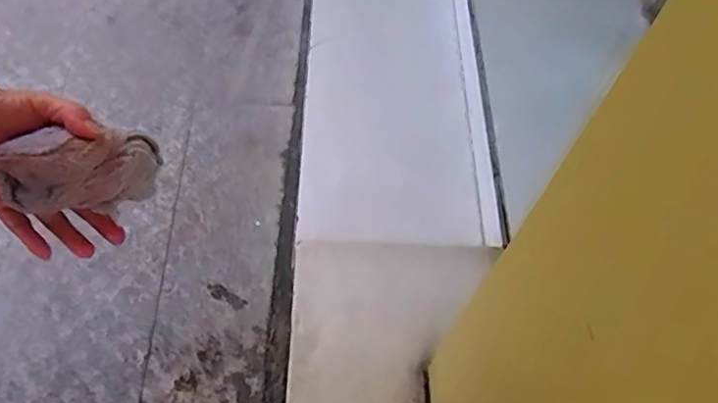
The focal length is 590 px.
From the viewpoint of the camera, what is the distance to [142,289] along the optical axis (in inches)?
42.39

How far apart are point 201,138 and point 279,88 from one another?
22.8cm

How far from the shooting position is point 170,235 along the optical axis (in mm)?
1151

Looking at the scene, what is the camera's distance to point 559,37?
1.710 m

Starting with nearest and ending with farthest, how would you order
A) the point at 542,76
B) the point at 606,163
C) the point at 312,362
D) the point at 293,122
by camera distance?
the point at 606,163, the point at 312,362, the point at 293,122, the point at 542,76

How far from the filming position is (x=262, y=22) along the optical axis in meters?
1.494

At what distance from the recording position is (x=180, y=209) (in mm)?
1185

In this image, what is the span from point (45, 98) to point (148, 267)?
2.283 ft

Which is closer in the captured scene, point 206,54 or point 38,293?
point 38,293

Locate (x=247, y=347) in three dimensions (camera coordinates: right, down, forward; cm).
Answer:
(-19.5, 25.6, 103.2)

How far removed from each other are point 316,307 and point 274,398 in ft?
0.692

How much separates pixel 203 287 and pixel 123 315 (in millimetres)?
147

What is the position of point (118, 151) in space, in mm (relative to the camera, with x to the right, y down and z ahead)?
(-194, -40, 474)

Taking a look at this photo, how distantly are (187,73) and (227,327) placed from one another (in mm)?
653

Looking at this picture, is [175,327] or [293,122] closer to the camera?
[175,327]

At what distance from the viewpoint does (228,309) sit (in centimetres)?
106.7

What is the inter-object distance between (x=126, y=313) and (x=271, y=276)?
0.265 m

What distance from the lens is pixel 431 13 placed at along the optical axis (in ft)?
4.872

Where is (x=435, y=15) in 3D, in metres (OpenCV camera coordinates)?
(0.187, -0.453, 1.462)

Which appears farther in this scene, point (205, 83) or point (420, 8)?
point (420, 8)

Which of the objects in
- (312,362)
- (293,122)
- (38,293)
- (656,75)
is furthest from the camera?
(293,122)

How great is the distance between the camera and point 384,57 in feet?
5.131

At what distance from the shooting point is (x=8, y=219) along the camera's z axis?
1.574 feet
